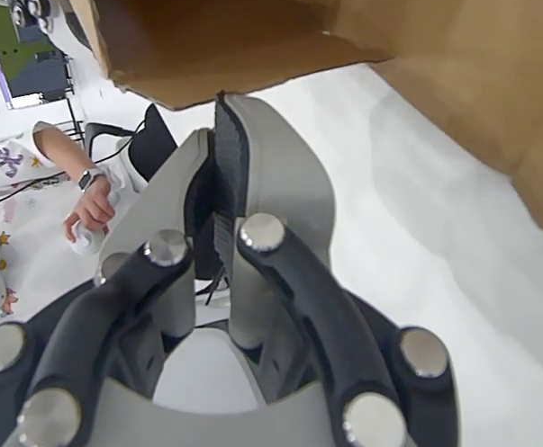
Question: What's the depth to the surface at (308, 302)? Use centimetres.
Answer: 7.8 cm

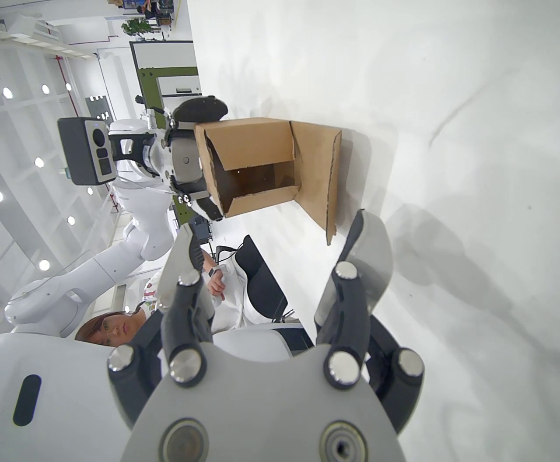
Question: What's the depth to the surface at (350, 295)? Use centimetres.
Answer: 7.2 cm

